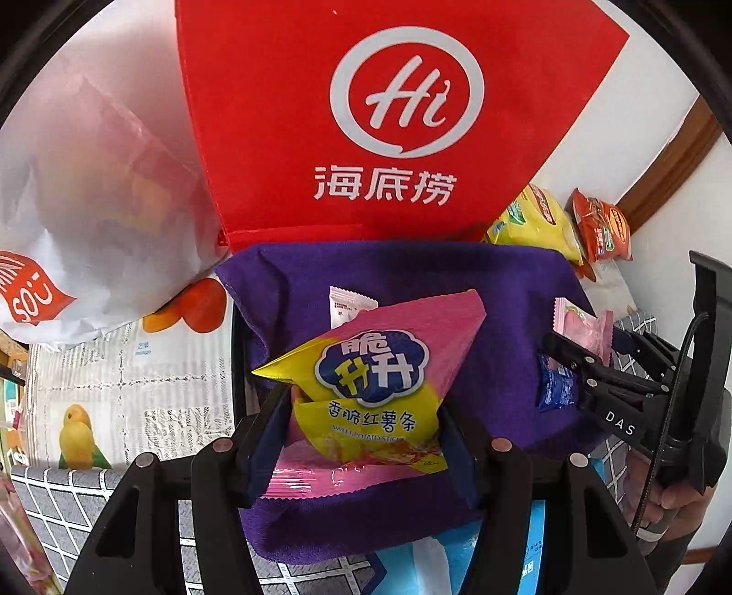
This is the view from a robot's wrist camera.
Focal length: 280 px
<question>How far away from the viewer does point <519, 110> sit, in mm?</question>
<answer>Maybe 112 mm.</answer>
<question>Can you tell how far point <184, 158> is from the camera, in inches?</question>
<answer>Point <184, 158> sits about 6.2 in away.</answer>
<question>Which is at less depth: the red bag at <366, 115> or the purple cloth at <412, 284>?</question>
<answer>The red bag is in front.</answer>
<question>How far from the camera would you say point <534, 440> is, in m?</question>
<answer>I'd say 0.190 m.</answer>
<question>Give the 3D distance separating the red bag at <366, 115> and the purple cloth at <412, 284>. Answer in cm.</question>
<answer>Roughly 14.3 cm.</answer>
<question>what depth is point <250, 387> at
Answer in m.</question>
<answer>Its depth is about 0.170 m.</answer>
